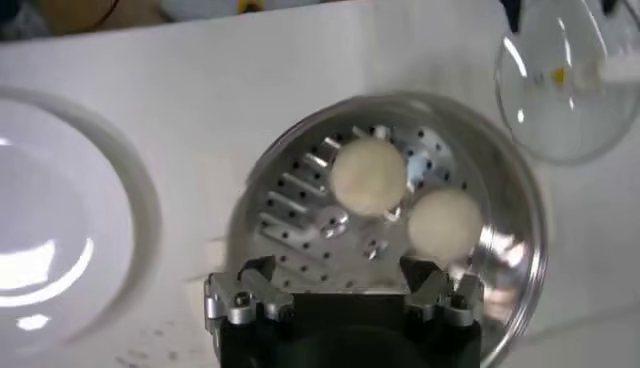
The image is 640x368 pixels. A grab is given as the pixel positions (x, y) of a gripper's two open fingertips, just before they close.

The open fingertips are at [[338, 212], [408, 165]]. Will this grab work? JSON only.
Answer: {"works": true}

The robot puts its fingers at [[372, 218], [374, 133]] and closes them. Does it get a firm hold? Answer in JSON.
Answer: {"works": true}

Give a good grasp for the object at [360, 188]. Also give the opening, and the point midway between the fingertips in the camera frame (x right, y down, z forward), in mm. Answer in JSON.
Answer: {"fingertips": [[353, 134], [377, 218]], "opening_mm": 88, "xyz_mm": [42, -11, 330]}

